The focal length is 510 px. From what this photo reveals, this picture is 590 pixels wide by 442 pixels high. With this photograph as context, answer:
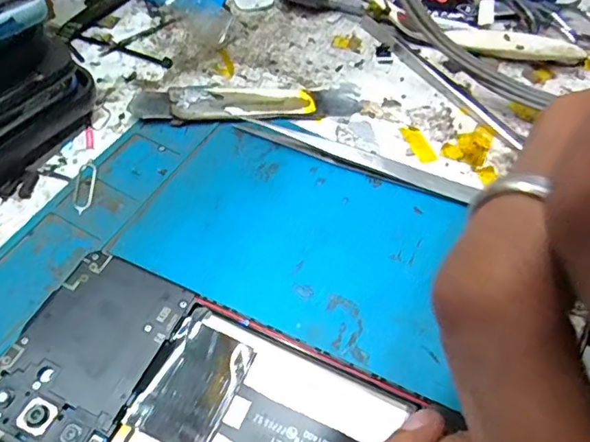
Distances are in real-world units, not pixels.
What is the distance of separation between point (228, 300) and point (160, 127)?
0.329ft

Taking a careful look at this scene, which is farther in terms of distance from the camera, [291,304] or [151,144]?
[151,144]

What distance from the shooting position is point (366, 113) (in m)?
0.27

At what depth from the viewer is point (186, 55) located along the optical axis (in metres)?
0.29

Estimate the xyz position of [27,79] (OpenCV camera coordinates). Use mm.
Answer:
(-108, -57, 206)

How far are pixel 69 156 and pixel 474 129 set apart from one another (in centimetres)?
20.1

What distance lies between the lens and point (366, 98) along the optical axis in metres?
0.27

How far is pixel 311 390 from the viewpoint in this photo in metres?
0.17

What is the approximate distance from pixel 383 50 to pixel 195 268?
17.7 centimetres

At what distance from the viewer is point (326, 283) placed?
0.676ft

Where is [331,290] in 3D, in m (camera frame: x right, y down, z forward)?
(0.015, 0.028, 0.204)

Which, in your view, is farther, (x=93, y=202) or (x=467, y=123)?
(x=467, y=123)

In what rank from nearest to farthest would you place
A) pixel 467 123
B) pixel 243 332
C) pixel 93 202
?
pixel 243 332 < pixel 93 202 < pixel 467 123

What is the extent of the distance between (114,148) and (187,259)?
0.07 m

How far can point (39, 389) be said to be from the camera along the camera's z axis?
0.550ft

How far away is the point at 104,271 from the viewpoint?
7.62 inches

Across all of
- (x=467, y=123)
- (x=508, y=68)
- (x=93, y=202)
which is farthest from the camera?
(x=508, y=68)

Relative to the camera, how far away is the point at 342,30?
12.26 inches

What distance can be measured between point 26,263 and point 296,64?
17.3 cm

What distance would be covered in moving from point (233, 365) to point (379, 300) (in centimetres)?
6.4

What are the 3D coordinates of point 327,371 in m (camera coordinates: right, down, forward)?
(0.011, 0.052, 0.178)

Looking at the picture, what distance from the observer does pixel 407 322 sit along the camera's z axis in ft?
0.64

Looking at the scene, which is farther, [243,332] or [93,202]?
[93,202]
